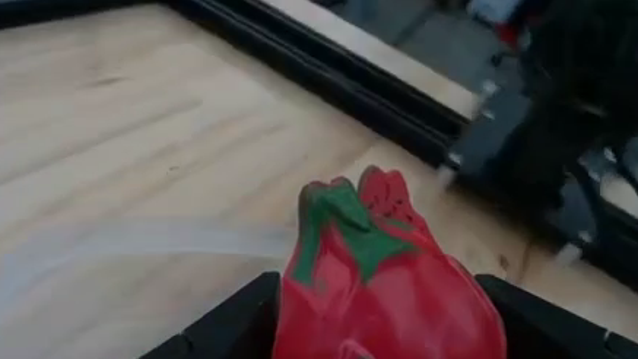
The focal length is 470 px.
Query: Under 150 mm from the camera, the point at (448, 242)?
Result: nope
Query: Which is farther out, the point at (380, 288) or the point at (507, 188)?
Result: the point at (507, 188)
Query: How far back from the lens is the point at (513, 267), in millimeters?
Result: roughly 320 mm
